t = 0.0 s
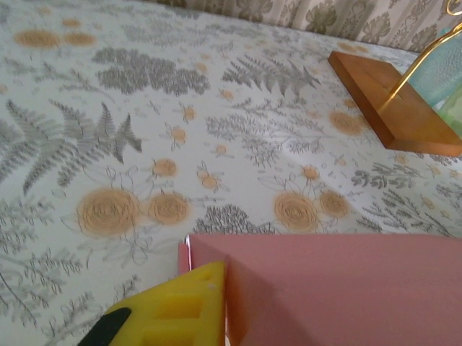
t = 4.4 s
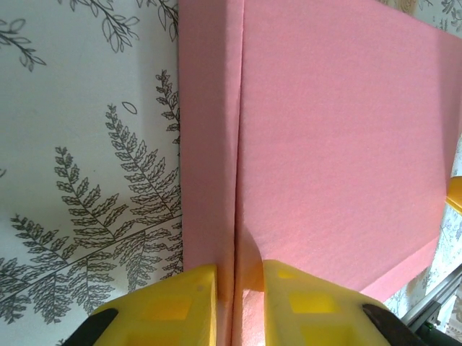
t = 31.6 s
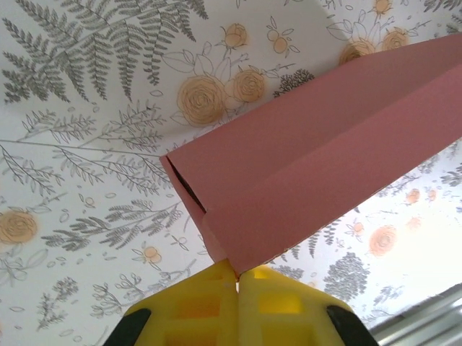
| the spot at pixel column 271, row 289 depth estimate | 2.8 in |
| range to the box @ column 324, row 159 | 4.3 in |
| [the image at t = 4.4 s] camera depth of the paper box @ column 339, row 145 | 4.4 in |
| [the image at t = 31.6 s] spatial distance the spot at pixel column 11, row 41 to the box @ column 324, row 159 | 8.6 in |
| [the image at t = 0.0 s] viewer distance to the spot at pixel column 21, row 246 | 6.6 in |
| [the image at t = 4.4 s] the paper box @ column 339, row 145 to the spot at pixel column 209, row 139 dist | 2.3 in |
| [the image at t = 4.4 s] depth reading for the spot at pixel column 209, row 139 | 3.3 in |
